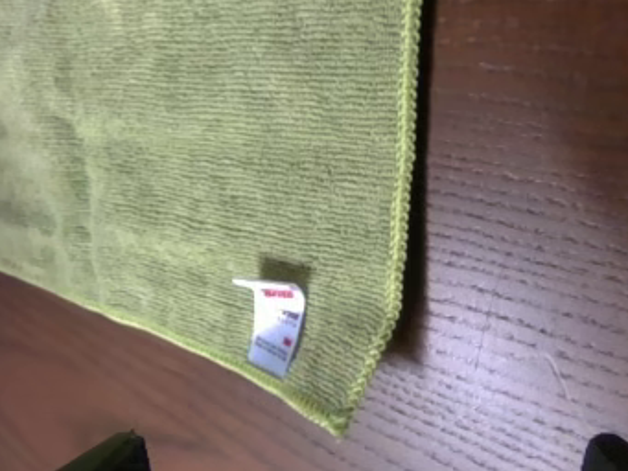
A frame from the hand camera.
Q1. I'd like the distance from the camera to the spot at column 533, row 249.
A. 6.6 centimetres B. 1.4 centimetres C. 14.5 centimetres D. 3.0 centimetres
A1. C

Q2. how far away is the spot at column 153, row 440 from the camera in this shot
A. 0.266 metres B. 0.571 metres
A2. A

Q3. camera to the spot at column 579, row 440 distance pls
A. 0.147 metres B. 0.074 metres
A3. A

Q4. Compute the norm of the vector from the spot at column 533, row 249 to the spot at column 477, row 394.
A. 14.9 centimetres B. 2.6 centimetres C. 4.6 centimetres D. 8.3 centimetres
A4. C

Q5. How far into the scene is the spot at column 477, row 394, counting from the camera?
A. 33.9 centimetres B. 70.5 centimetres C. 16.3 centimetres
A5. C

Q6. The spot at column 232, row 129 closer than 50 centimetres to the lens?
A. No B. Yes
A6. B

